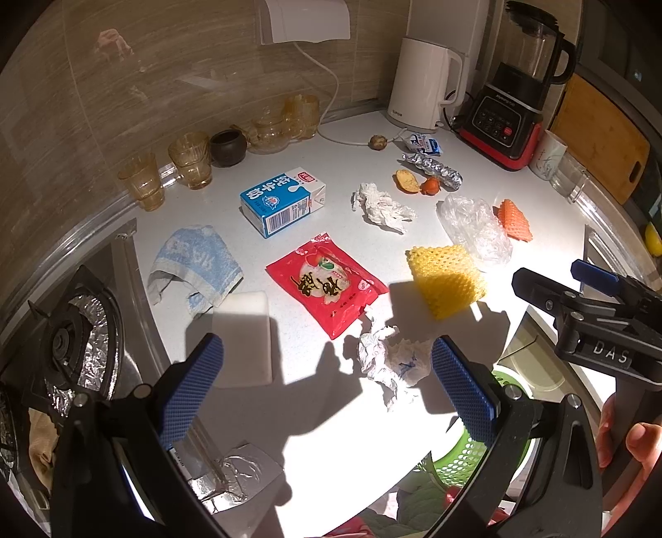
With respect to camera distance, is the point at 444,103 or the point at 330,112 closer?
the point at 444,103

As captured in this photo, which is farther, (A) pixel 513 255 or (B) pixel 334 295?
(A) pixel 513 255

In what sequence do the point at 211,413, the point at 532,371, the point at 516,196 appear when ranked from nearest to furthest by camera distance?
the point at 211,413 < the point at 532,371 < the point at 516,196

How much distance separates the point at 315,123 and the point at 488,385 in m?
0.568

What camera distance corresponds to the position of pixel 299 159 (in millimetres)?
470

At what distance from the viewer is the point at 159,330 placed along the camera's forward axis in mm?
270

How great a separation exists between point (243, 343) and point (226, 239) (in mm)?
167

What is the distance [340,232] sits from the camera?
36.5cm

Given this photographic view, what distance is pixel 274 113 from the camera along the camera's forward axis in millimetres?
447

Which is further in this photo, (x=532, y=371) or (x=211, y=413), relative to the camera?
(x=532, y=371)

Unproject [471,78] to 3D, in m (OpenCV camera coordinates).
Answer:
(0.403, -0.531, 0.468)

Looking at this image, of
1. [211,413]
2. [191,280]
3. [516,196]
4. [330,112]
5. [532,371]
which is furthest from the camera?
[330,112]

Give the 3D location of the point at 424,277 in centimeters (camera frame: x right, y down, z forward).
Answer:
(12.3, 1.0, 30.2)

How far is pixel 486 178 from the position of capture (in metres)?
0.471

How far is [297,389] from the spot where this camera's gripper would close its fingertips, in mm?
138

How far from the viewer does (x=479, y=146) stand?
52.0 cm

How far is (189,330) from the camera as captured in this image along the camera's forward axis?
0.277 m

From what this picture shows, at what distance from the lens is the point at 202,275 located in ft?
0.939

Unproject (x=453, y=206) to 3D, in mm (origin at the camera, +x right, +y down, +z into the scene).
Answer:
(216, -105, 384)

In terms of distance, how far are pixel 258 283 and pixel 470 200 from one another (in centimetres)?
36.5

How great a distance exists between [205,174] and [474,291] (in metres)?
0.477

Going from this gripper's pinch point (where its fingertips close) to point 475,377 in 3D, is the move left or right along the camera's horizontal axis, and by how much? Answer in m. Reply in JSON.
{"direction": "right", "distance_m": 0.053}

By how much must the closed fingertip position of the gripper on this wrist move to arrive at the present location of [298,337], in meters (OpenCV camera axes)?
(-0.029, 0.040, 0.140)

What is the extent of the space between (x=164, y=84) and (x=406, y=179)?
0.469 m

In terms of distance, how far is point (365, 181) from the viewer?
43.3 cm

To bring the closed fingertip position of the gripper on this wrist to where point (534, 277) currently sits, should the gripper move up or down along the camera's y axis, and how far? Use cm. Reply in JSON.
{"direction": "up", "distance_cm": 3.0}

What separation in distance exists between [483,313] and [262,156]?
19.21 inches
